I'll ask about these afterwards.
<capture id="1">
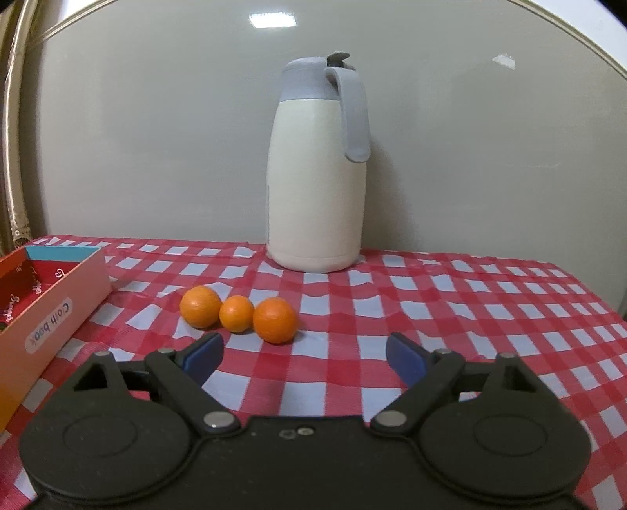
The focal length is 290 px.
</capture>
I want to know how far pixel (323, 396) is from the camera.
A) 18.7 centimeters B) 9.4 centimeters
A) 18.7 centimeters
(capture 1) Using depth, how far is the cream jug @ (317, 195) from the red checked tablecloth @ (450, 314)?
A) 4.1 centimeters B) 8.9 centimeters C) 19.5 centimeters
C) 19.5 centimeters
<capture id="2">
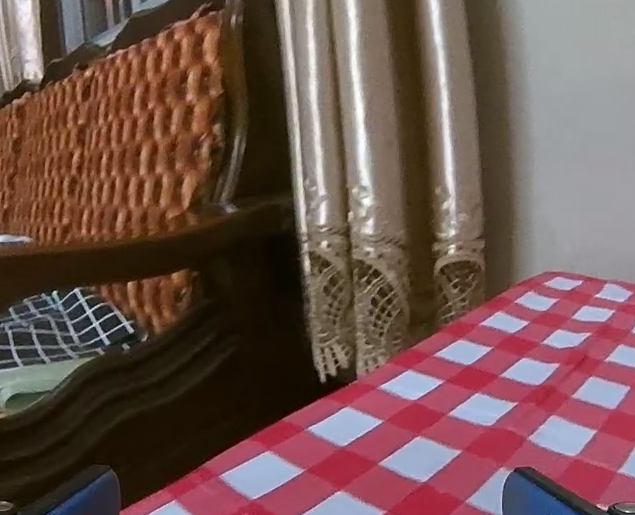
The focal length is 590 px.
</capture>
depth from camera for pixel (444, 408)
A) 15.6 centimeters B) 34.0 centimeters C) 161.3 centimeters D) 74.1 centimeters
B) 34.0 centimeters
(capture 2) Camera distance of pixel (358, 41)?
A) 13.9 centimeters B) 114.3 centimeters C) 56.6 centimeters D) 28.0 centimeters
C) 56.6 centimeters
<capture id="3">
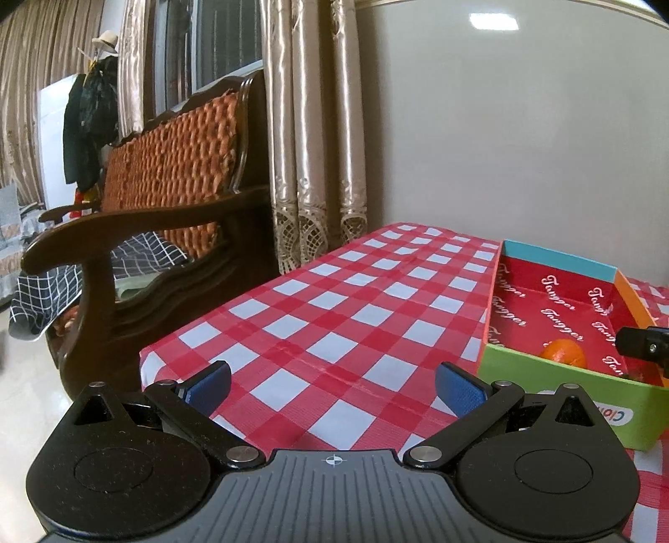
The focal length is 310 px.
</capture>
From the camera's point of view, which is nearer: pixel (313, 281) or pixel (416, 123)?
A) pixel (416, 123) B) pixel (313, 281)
B) pixel (313, 281)
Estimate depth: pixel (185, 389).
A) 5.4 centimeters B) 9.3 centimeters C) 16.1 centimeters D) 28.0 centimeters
B) 9.3 centimeters
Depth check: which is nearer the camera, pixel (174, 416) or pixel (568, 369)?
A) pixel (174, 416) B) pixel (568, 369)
A) pixel (174, 416)
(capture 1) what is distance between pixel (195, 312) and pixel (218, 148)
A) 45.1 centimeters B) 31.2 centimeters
B) 31.2 centimeters
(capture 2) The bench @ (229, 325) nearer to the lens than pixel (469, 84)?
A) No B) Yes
A) No
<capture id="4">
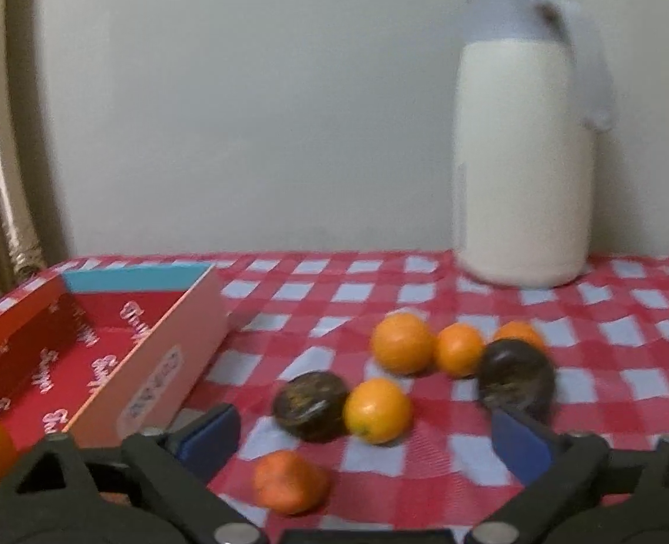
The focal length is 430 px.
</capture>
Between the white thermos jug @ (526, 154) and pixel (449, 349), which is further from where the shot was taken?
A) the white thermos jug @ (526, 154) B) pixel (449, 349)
A) the white thermos jug @ (526, 154)
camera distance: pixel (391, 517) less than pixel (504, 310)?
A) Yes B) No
A) Yes
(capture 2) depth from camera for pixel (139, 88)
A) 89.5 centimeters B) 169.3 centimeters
A) 89.5 centimeters
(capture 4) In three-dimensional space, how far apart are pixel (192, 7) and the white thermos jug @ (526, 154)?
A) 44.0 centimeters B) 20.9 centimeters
A) 44.0 centimeters
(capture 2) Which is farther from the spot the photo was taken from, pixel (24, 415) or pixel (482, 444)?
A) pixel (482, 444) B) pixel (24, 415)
B) pixel (24, 415)
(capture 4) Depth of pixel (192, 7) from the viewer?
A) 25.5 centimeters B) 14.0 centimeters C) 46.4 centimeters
C) 46.4 centimeters
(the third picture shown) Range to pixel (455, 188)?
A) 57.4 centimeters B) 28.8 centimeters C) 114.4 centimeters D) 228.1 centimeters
A) 57.4 centimeters
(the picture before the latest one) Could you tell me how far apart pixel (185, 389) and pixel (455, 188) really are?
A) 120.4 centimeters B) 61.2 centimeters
B) 61.2 centimeters
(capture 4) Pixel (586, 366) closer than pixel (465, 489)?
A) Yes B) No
B) No
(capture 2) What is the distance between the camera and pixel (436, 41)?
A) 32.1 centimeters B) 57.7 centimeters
B) 57.7 centimeters
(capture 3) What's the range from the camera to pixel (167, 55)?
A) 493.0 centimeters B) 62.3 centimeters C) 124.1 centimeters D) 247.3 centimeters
C) 124.1 centimeters
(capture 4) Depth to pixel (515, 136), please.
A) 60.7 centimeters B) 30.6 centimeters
B) 30.6 centimeters
